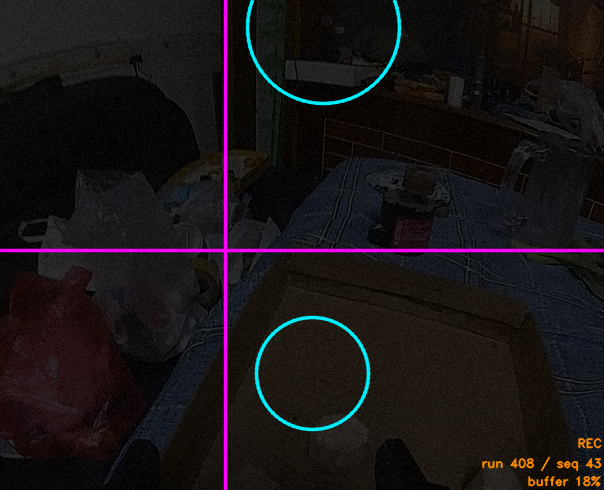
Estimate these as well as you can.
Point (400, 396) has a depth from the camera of 24.7 centimetres.
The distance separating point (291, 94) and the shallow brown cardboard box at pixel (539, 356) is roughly 112.8 centimetres.
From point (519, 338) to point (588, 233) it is 39.1 centimetres.
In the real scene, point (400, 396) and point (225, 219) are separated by 74.5 centimetres, point to point.
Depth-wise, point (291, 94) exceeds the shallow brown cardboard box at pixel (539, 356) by 97.1 centimetres.
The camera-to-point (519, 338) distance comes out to 29.5 centimetres.
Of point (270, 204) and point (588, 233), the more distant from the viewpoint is point (270, 204).
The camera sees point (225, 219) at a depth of 93.8 centimetres.
